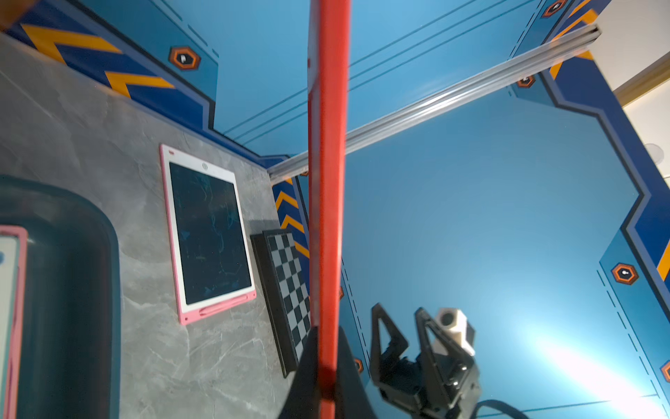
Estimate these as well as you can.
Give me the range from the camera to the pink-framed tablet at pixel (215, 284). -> Approximately 42.5 centimetres
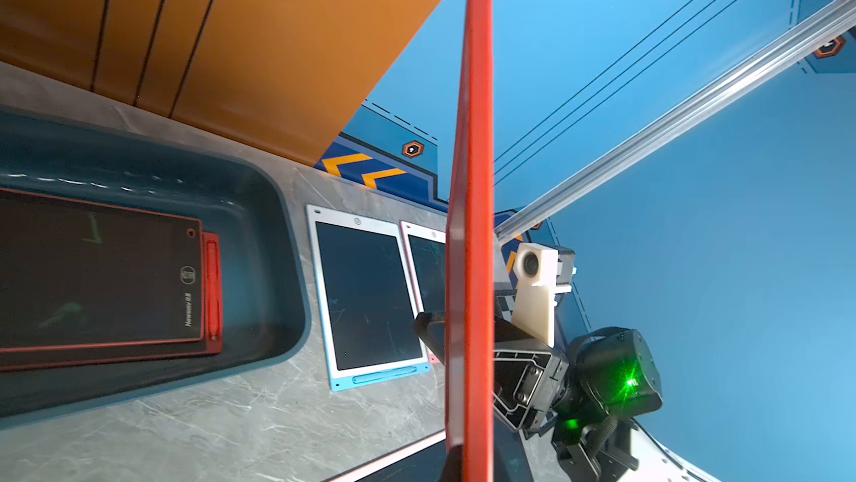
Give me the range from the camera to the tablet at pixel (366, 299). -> Approximately 57.2 centimetres
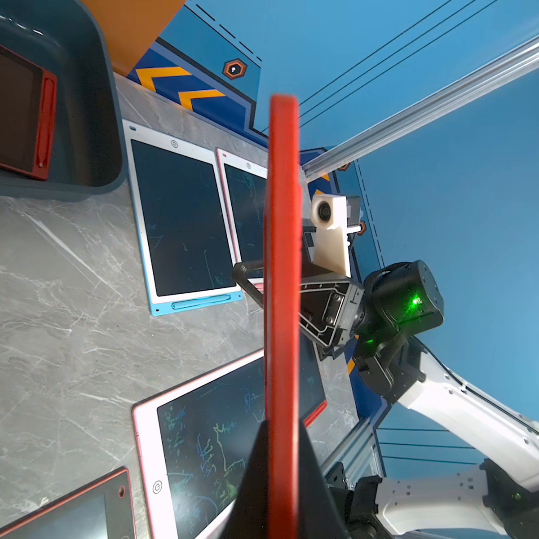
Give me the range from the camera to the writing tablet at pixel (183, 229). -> Approximately 50.0 centimetres
